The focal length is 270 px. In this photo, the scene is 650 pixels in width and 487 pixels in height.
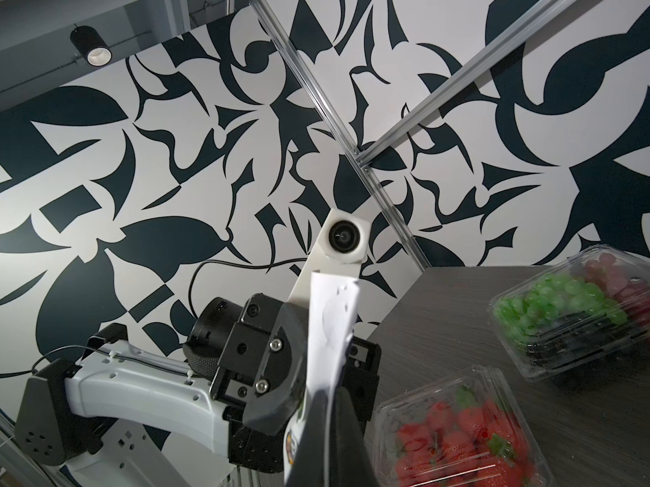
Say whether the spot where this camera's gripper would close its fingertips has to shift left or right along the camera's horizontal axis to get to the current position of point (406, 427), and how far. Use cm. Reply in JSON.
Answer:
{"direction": "right", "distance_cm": 11.9}

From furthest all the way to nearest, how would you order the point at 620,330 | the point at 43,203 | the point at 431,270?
the point at 431,270, the point at 43,203, the point at 620,330

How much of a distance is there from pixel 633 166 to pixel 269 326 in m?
0.570

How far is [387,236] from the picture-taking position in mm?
913

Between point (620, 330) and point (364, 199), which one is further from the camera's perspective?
point (364, 199)

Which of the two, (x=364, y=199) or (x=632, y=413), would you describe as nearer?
(x=632, y=413)

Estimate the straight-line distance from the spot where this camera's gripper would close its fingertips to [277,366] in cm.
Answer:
5.9

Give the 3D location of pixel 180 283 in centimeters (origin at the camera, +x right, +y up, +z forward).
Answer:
(-35.6, -9.3, 68.5)

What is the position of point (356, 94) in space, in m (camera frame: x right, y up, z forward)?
(0.086, 0.373, 0.731)

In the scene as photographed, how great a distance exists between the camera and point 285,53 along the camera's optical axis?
2.684 ft

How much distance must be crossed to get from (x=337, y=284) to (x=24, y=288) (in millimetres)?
798

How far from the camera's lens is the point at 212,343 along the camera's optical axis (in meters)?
0.234

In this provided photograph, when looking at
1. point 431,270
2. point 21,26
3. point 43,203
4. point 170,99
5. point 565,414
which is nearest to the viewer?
point 565,414

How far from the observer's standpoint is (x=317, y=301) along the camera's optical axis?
3.72 inches

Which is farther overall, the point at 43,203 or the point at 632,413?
the point at 43,203

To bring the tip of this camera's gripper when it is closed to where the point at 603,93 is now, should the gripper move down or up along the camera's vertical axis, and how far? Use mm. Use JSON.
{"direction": "up", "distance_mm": 252}

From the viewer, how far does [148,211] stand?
0.672m

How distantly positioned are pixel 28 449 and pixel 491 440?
0.518m

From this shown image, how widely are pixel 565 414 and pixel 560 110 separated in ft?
1.373

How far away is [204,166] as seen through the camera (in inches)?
28.50

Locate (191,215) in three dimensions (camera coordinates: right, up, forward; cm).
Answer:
(-33.7, 6.5, 70.5)

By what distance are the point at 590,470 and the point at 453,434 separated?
0.137 meters

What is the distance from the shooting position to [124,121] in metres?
0.668

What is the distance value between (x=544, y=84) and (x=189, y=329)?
0.851 meters

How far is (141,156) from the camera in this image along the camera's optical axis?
67.6 cm

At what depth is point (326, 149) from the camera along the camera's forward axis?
856 millimetres

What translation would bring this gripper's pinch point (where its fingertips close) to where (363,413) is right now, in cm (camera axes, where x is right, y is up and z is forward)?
(2.0, -4.5, 6.9)
